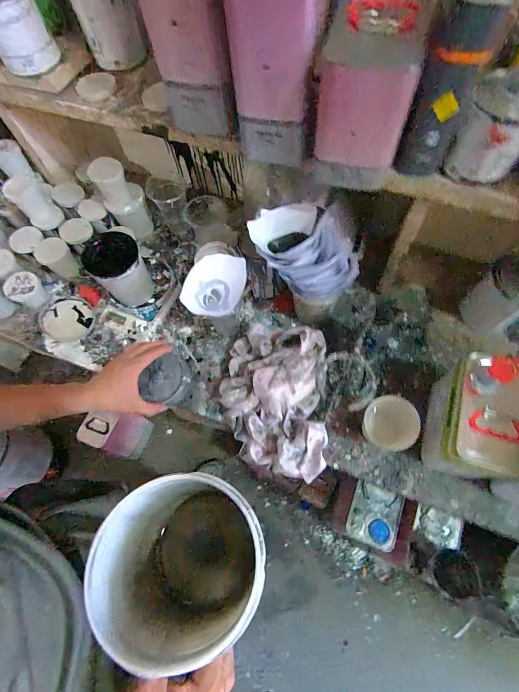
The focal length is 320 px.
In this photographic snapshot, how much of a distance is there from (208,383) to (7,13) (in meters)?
0.637

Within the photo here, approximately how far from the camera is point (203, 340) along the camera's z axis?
0.728 m

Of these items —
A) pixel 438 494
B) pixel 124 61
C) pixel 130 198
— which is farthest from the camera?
pixel 130 198

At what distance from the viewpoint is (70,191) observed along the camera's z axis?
2.609 feet

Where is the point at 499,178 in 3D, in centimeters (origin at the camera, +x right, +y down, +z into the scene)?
(34.5, -23.1, 46.7)

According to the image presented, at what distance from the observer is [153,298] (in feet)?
2.387

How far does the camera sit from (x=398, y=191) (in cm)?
51.9

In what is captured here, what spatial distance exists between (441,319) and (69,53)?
0.854 meters

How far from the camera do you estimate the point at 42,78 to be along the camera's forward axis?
1.965 ft

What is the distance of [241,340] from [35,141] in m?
0.602

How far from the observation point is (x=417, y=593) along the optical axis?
95.7cm

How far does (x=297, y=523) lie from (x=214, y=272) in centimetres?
97.2

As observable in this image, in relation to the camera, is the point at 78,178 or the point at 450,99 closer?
the point at 450,99

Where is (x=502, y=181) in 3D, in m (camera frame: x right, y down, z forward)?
(0.350, -0.228, 0.470)

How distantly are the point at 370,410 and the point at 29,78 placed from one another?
83.9 centimetres

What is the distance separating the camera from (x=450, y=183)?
48.7 centimetres

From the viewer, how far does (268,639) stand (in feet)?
3.250

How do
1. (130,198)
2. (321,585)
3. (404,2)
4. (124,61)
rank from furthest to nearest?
(321,585)
(130,198)
(124,61)
(404,2)

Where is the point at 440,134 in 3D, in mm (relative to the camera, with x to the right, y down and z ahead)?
(244, -273, 446)

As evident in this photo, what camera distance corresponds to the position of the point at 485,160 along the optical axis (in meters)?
0.448

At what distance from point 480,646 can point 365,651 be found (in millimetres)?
362

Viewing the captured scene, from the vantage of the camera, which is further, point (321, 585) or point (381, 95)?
point (321, 585)

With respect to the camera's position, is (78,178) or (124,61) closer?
(124,61)
